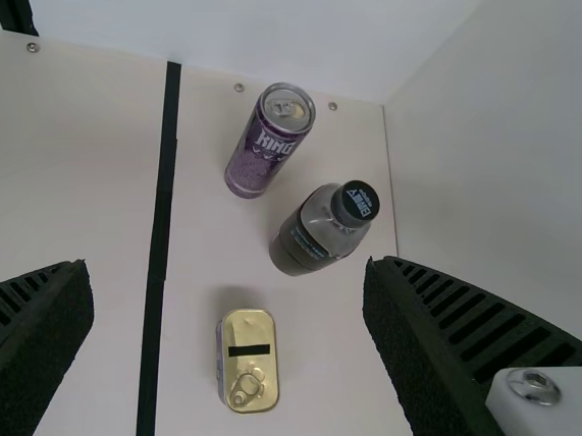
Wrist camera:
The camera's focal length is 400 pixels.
* **depth of the tin @ (246, 335):** 40 cm
* **the black cap @ (354, 203) measured width:** 4 cm
* **the purple-black can @ (281, 119) span across:** 5 cm
* **the bottle @ (327, 228) width estimate:** 6 cm
* **width (the tin @ (246, 335)):** 6 cm
